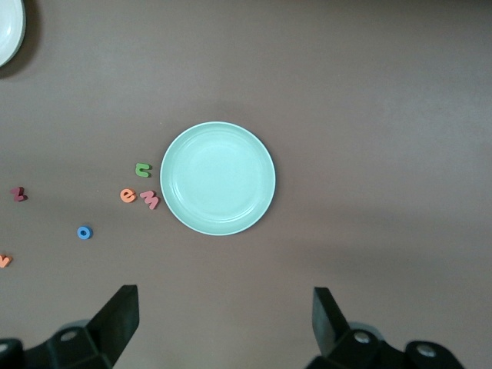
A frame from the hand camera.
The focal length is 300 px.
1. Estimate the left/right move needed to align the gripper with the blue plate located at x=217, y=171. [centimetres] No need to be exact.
left by 4
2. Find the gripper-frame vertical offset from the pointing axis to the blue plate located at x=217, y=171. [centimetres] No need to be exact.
up by 4
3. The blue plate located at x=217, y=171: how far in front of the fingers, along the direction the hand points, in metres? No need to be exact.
0.37
